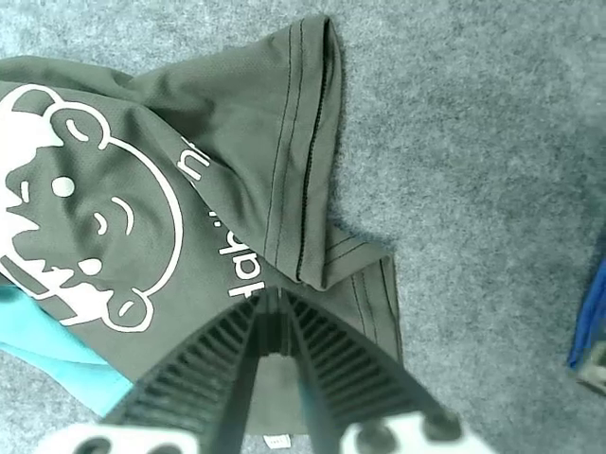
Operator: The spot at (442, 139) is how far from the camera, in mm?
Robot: 236
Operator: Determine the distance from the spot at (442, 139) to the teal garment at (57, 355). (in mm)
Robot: 245
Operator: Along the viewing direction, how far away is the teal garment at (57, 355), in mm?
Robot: 240
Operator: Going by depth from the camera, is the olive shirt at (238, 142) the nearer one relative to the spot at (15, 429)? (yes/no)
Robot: yes
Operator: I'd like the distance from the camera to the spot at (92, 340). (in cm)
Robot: 23.8
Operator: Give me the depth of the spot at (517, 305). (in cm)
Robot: 24.7
